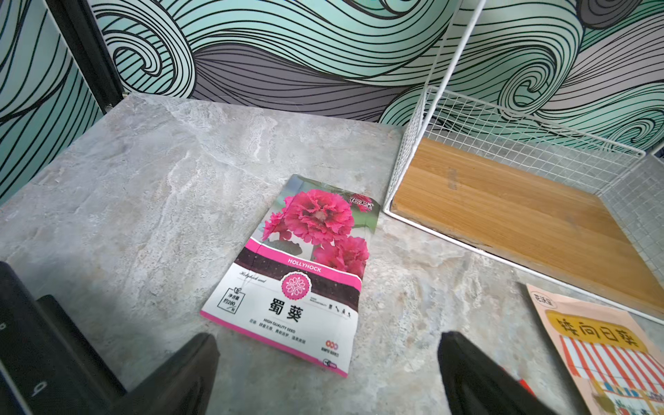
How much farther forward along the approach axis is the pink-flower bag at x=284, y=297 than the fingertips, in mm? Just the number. 75
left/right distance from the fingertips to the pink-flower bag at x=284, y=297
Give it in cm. left by 3.4
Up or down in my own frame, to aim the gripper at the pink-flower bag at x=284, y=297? down
